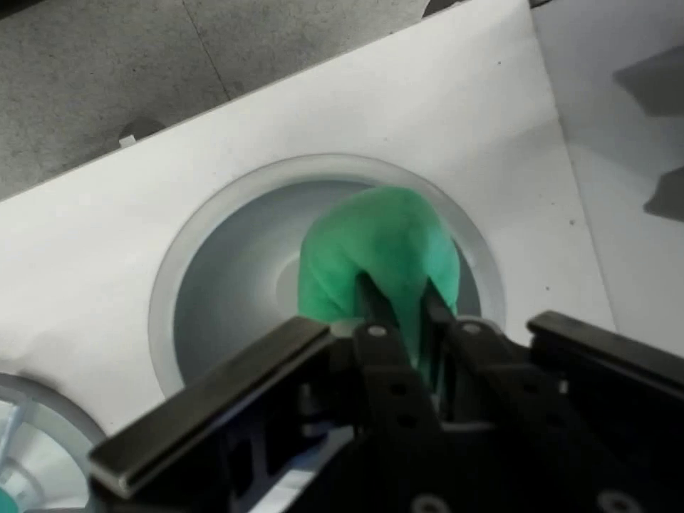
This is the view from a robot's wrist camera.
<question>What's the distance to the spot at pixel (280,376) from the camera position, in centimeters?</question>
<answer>10.1 cm</answer>
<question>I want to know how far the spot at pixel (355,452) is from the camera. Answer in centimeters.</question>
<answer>9.4 cm</answer>
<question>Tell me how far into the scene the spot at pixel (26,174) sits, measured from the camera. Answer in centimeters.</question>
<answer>67.1 cm</answer>
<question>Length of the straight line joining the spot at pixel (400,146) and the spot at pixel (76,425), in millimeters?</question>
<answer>193 mm</answer>
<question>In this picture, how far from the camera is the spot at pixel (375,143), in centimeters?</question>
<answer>22.9 cm</answer>
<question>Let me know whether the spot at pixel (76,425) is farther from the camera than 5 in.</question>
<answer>yes</answer>
